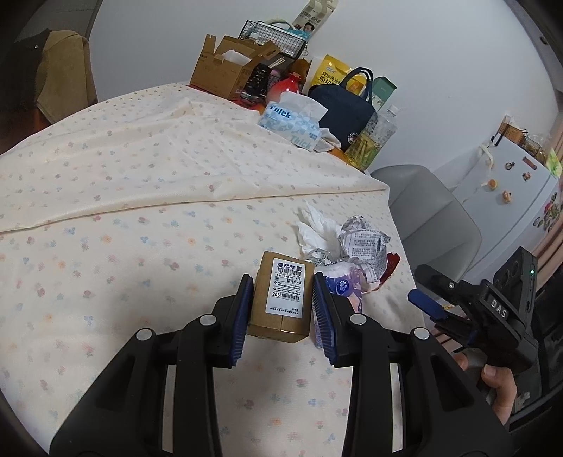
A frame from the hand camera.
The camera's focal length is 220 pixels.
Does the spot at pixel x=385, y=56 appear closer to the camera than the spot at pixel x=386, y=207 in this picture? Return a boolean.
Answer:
False
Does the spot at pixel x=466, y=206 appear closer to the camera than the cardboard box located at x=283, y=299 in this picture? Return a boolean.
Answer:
False
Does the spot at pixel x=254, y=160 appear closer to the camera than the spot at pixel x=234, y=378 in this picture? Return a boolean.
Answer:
False
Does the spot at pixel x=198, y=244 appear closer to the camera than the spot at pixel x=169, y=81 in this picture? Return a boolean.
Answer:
True
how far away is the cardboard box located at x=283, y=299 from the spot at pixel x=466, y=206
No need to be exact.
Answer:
129 centimetres
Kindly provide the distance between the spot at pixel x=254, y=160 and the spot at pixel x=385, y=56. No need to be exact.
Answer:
91 centimetres
